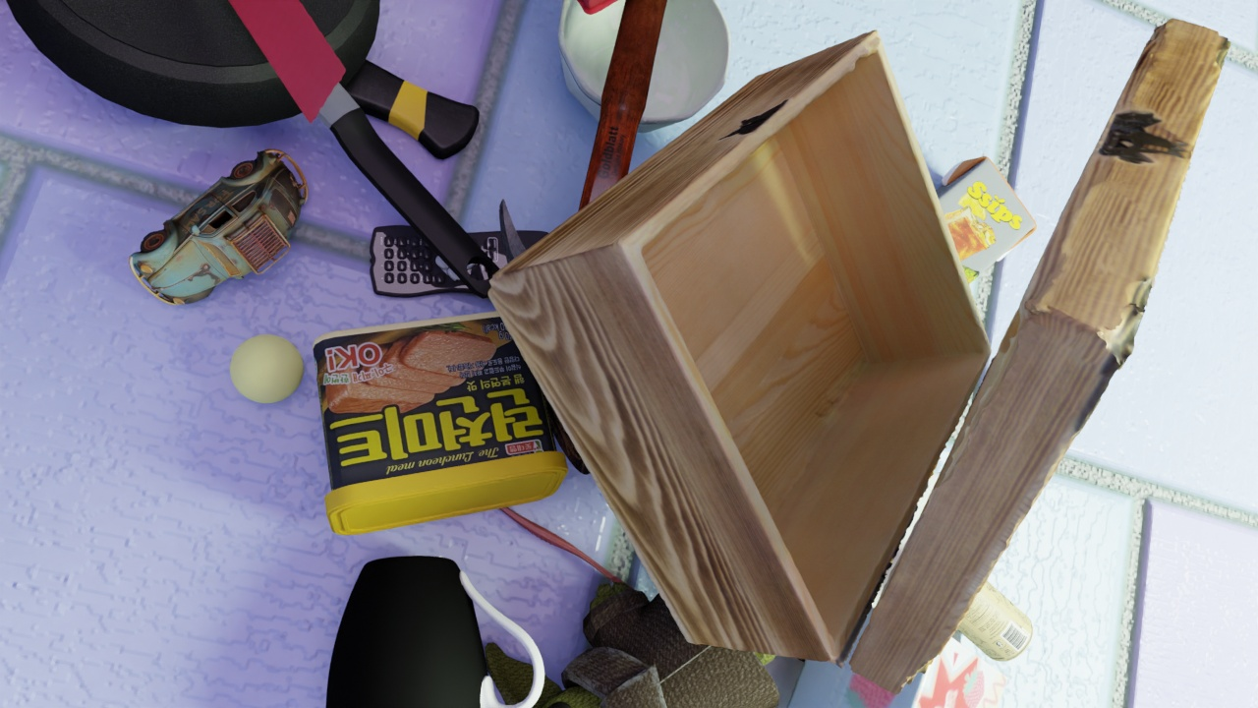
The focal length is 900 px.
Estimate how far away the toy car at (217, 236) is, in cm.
52.0
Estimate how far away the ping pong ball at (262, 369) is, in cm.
52.3
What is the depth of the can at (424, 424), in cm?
52.2
